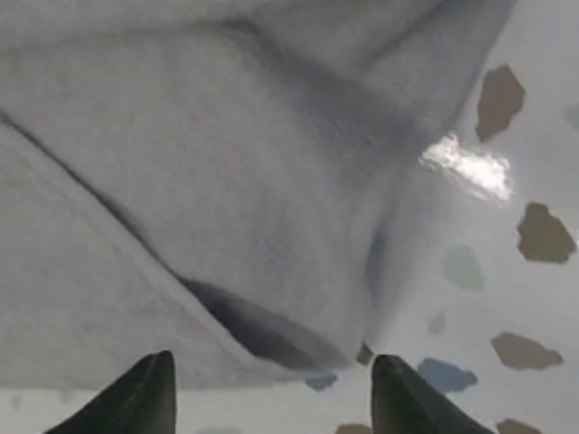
Question: The spot at <92, 168> — depth? Answer in cm. Reply in plain English.
Answer: Looking through the camera, the spot at <92, 168> is about 26.5 centimetres away.

Question: Quick one: depth of the spot at <164, 111>? Answer in cm. Reply in plain English.
Answer: The estimated depth of the spot at <164, 111> from the camera is 25.0 centimetres.

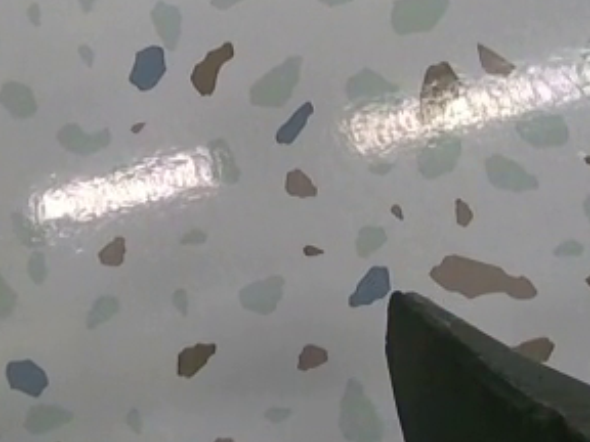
Question: The spot at <62, 50> — depth? Answer in cm. Reply in plain English.
Answer: Looking through the camera, the spot at <62, 50> is about 27.0 centimetres away.

Question: Quick one: depth of the spot at <334, 238>? Answer in cm. Reply in plain English.
Answer: The estimated depth of the spot at <334, 238> from the camera is 26.1 centimetres.

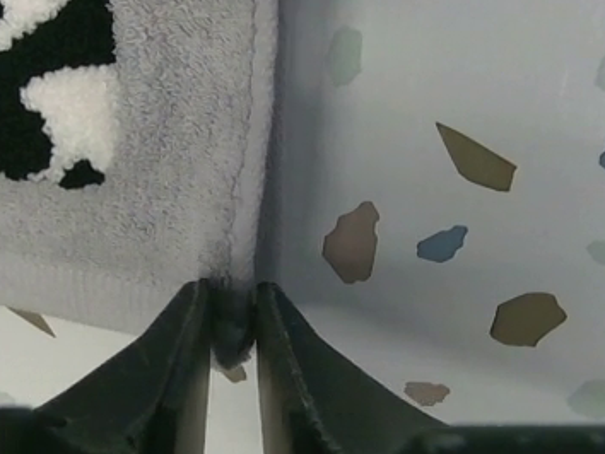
Question: The spot at <482, 185> — depth? Answer in cm. Reply in plain English.
Answer: Looking through the camera, the spot at <482, 185> is about 13.6 centimetres away.

Question: Quick one: depth of the spot at <599, 171>? Answer in cm. Reply in plain English.
Answer: The estimated depth of the spot at <599, 171> from the camera is 12.9 centimetres.

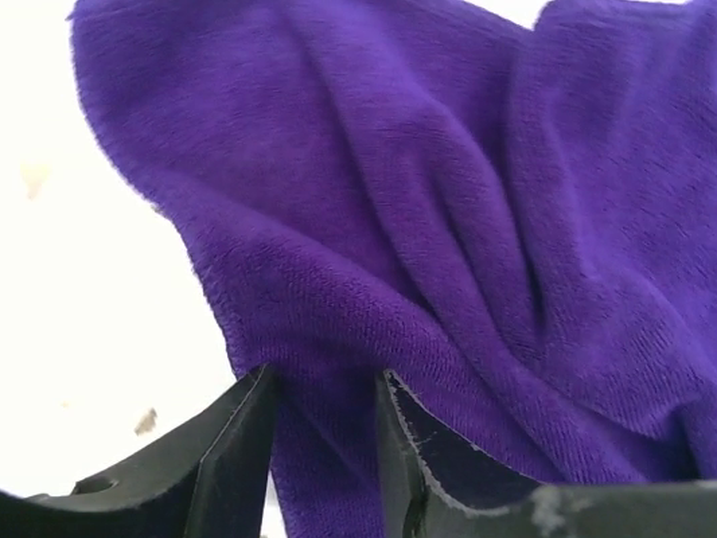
Question: The spot at <510, 340> — depth? Answer in cm. Reply in plain English.
Answer: Looking through the camera, the spot at <510, 340> is about 14.6 centimetres away.

Question: Quick one: depth of the spot at <283, 159>? Answer in cm. Reply in plain English.
Answer: The estimated depth of the spot at <283, 159> from the camera is 14.2 centimetres.

